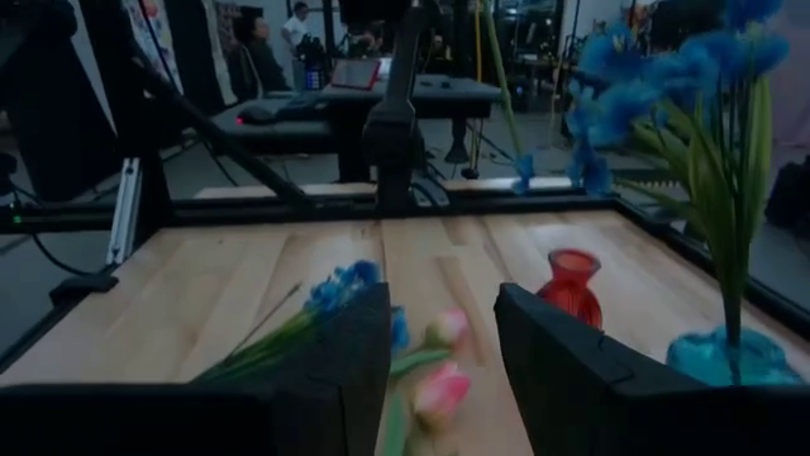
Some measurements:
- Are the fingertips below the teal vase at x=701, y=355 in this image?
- No
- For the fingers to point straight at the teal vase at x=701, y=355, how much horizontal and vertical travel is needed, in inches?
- Right: 6.6 inches and down: 4.0 inches
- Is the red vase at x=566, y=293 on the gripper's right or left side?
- Right
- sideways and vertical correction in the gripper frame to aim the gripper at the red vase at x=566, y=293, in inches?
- Right: 4.2 inches and down: 3.8 inches
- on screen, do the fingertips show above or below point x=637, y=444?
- Above
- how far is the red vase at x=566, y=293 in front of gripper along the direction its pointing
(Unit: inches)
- 6.8 inches
